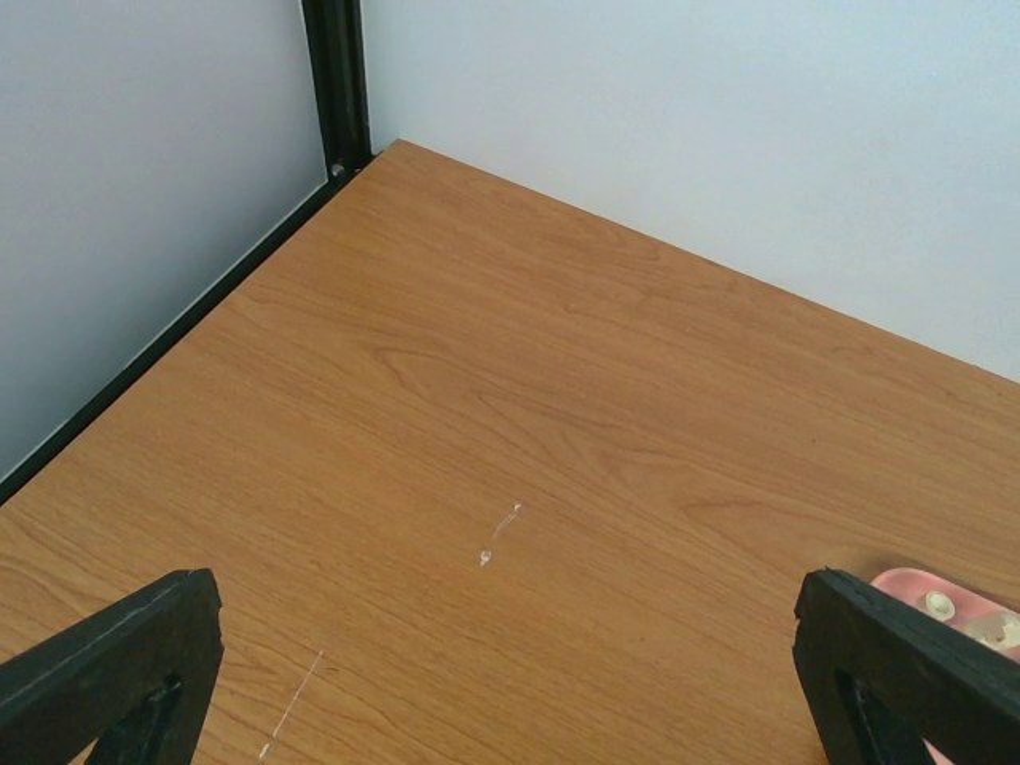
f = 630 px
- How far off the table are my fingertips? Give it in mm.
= 212
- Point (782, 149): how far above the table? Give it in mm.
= 98
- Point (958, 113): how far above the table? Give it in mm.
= 150
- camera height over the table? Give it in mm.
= 309
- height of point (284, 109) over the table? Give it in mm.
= 33
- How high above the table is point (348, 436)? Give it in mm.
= 0
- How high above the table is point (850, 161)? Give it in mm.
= 106
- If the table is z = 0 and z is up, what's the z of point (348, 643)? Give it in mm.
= 0
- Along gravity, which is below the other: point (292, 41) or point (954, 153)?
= point (292, 41)
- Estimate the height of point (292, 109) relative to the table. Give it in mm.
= 29
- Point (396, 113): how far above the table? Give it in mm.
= 19
